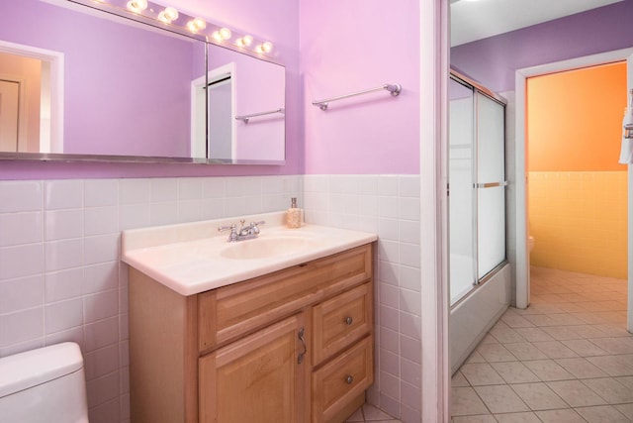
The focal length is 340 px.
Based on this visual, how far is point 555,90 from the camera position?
3.79m

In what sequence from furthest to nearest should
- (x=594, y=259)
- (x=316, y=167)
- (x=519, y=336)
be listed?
1. (x=594, y=259)
2. (x=519, y=336)
3. (x=316, y=167)

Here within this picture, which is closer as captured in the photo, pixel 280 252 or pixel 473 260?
pixel 280 252

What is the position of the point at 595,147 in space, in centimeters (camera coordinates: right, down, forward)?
(299, -69, 363)

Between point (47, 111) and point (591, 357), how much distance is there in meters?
3.04

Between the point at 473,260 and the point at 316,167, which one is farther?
the point at 473,260

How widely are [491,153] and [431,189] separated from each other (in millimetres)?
1572

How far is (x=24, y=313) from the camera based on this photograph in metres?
1.12

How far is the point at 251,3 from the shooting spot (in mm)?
1726

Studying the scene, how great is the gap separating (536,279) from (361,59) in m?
3.24

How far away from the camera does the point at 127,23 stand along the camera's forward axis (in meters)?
1.30

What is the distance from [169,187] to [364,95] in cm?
101

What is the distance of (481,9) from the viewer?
2.61 m

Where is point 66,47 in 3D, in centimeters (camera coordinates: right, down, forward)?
(-86, -57, 117)

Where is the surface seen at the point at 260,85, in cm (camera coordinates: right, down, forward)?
(-29, -66, 177)

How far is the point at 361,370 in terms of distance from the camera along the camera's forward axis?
158 cm

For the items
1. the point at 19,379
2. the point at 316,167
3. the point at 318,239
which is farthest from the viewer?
the point at 316,167

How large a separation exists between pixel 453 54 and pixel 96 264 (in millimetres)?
3453

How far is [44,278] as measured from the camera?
1.15m

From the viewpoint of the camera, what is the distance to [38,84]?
1116mm

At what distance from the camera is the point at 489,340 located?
92.6 inches

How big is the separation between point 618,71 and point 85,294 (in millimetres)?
4813

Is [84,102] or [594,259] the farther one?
[594,259]
